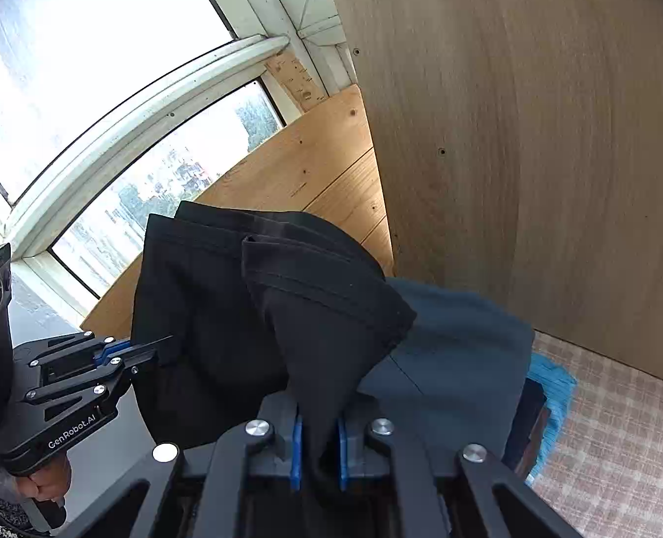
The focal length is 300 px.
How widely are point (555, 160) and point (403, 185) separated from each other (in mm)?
183

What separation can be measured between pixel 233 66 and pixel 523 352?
1.276 feet

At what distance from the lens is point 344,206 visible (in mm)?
381

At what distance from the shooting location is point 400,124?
294 millimetres

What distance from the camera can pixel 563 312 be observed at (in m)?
0.28

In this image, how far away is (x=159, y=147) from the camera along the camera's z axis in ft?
0.96

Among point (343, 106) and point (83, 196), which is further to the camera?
point (343, 106)

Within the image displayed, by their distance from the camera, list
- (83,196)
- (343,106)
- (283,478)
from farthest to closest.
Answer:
(343,106) > (83,196) > (283,478)

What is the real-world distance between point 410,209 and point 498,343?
0.23m

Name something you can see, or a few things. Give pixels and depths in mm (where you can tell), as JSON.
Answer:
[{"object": "checked tablecloth", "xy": [624, 434]}, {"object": "dark blue-grey garment", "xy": [457, 355]}, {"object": "turquoise cloth", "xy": [557, 395], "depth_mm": 227}]

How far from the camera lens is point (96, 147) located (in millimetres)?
208

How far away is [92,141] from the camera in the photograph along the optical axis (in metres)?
0.21

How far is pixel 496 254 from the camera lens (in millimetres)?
309

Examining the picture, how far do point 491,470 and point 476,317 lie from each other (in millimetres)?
133

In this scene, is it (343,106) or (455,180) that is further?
(343,106)

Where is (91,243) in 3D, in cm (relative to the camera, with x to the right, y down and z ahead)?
(-26.8, -3.4, 26.1)

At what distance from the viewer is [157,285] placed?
0.561 feet

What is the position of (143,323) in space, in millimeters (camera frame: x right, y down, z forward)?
(-123, 34, 168)
